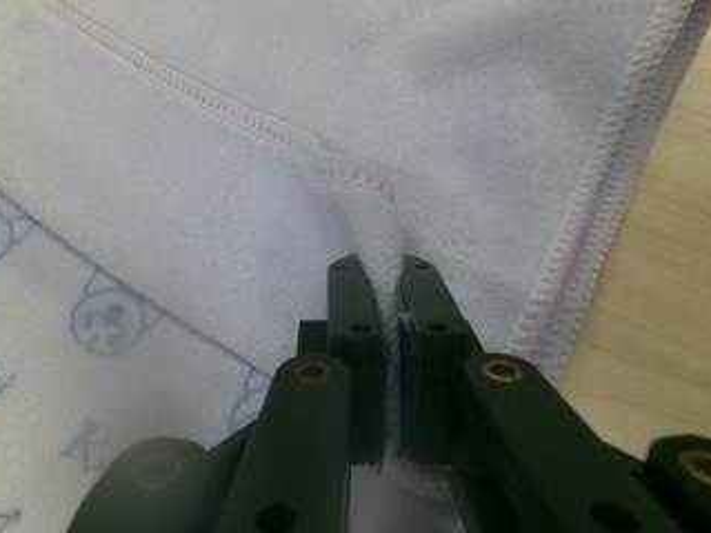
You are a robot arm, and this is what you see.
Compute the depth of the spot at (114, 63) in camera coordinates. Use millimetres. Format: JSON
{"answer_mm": 171}
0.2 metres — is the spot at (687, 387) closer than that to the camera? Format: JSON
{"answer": true}
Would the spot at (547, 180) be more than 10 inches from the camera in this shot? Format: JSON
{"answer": false}
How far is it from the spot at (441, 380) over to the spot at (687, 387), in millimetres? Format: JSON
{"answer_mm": 65}
